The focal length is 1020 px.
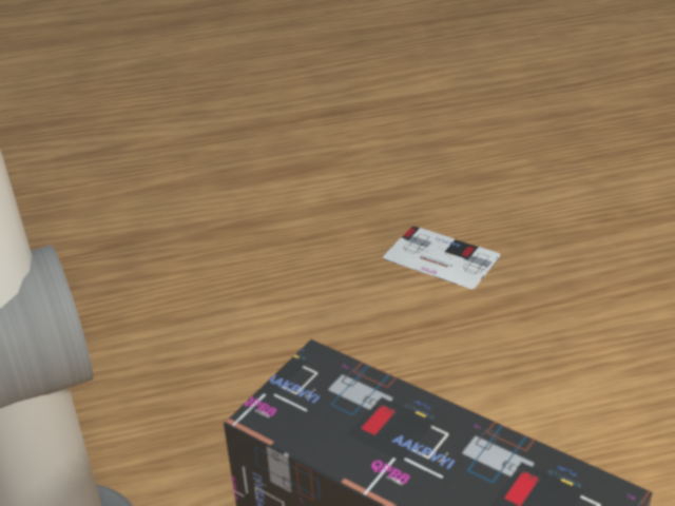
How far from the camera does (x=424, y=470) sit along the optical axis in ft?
1.28

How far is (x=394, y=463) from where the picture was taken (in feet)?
1.29

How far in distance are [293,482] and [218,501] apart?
276 millimetres

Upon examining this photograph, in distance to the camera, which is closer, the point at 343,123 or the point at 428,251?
the point at 428,251

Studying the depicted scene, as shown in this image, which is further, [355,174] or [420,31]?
[420,31]

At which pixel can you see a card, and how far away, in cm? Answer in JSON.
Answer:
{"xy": [442, 257], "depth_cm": 86.4}

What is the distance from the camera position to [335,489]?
1.286 feet

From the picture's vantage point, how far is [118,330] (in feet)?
2.65

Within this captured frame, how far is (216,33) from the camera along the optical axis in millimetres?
1238

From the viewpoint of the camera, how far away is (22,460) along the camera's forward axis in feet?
1.72

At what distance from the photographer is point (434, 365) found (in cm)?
76.2

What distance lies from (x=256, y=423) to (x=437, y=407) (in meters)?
0.07

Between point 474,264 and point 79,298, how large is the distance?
329mm

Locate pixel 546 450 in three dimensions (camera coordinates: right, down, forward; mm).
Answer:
(82, 77, 397)

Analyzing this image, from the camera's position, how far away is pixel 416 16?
1.25 meters

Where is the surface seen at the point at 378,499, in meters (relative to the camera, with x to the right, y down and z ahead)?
(0.015, 0.092, 0.381)

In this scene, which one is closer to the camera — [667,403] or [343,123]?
[667,403]

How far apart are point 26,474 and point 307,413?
0.19 meters
